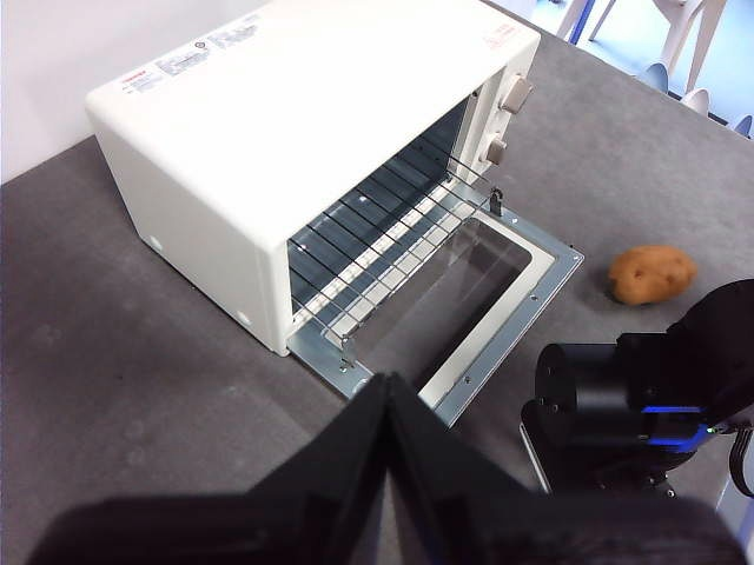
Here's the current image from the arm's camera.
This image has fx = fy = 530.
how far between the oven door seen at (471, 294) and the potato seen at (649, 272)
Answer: The oven door seen at (471, 294) and the potato seen at (649, 272) sit about 7.3 inches from each other.
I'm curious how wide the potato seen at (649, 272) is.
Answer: In reality, the potato seen at (649, 272) is 2.4 inches wide.
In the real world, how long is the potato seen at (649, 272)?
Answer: The longest visible dimension of the potato seen at (649, 272) is 3.6 inches.
